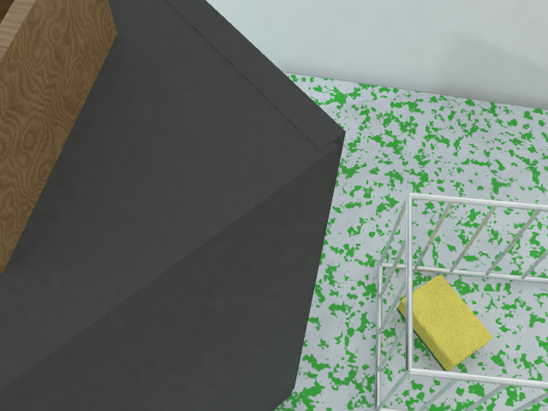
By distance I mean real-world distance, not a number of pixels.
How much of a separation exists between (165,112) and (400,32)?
0.658m

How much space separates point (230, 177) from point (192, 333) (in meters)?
0.102

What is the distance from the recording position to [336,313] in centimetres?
80.1

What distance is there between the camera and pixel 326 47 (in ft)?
3.061

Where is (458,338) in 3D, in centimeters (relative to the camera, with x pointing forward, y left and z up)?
(75.2, -21.6, -15.6)

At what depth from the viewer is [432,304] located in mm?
771

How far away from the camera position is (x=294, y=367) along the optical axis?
62.9cm

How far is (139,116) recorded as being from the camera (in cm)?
29.4

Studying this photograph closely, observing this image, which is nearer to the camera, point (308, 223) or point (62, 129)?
point (62, 129)

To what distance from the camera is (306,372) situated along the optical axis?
0.766 metres

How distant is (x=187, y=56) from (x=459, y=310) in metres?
0.564

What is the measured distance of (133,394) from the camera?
0.345 m

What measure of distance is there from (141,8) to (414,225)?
608 mm

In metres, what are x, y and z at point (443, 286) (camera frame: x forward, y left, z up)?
(0.782, -0.207, -0.099)

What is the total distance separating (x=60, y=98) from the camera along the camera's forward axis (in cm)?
27.2

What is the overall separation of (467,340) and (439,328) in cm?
3.4

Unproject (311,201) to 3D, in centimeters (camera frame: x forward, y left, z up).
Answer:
(31.6, -1.8, 0.2)

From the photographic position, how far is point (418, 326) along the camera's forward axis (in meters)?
0.770

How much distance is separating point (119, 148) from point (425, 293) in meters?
0.569
